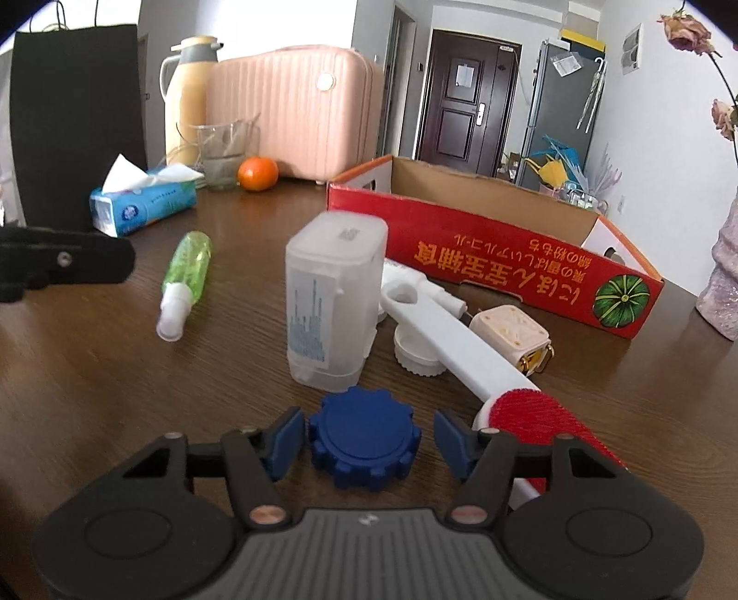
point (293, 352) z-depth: 18.2 cm
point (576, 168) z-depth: 175.2 cm
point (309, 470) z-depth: 15.3 cm
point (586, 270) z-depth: 25.2 cm
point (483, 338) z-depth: 20.9 cm
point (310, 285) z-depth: 15.1 cm
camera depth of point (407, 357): 20.9 cm
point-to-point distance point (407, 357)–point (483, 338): 5.0 cm
